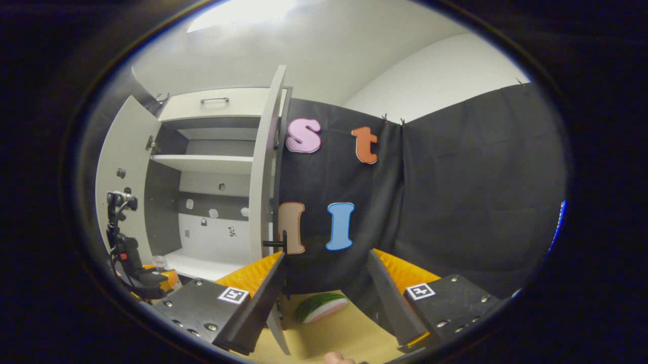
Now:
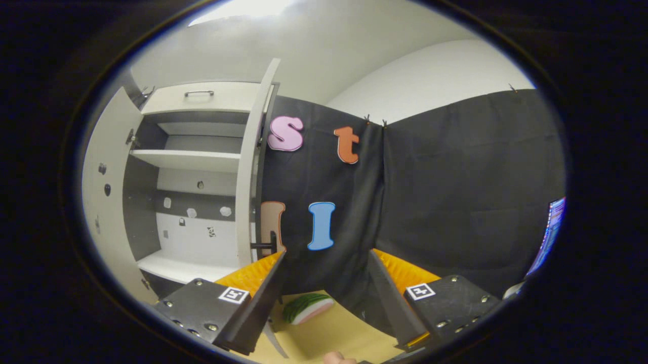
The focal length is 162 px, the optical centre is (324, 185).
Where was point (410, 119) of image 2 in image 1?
[427, 117]
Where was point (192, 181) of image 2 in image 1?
[213, 184]
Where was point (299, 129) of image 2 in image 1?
[317, 131]
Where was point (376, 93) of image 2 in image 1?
[392, 92]
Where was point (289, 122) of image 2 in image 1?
[307, 124]
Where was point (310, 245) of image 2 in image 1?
[328, 245]
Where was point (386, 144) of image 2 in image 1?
[405, 143]
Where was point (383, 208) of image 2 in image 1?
[402, 208]
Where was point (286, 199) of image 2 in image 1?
[305, 200]
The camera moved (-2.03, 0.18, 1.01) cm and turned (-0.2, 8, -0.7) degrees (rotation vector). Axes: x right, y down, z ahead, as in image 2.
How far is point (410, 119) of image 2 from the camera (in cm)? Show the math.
Same point in image 1: (427, 117)
Lens distortion: too large to triangulate
Estimated depth: about 96.4 cm
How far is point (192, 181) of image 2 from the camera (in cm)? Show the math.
Same point in image 1: (213, 184)
Lens distortion: too large to triangulate
Estimated depth: about 55.2 cm
